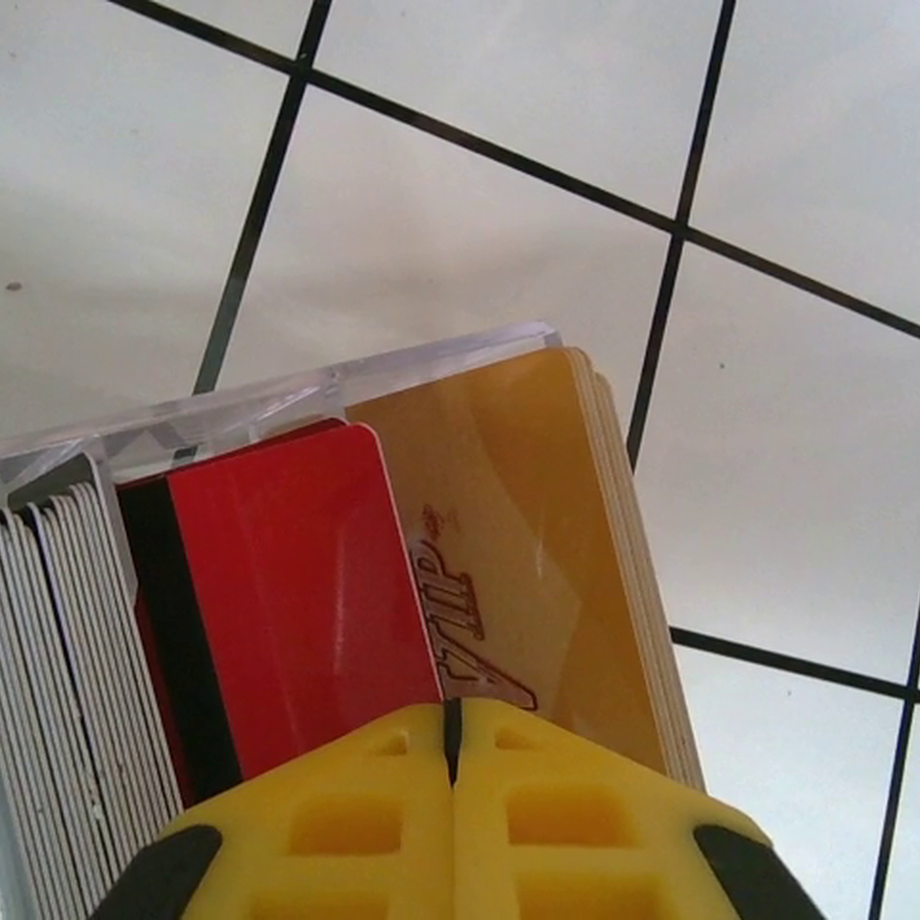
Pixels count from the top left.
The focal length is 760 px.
### How far forward along the gripper's pointing direction does the red plastic card sit relative to the gripper's fingertips? Tell me briefly.
Roughly 1.5 cm.

### How far is the red plastic card displaced vertically from the end effector's aim, in the end effector frame? Tell me briefly.
Just 1.2 cm up.

### sideways offset the red plastic card vs gripper
Tell me briefly.
Probably 2.4 cm left.

